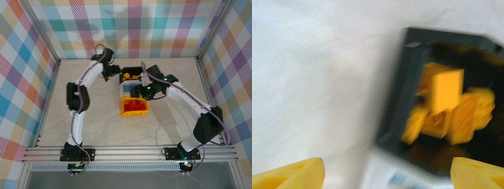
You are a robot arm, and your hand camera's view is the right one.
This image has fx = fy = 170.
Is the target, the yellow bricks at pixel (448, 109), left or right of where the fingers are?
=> right
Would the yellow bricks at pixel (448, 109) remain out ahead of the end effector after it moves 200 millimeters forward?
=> nope
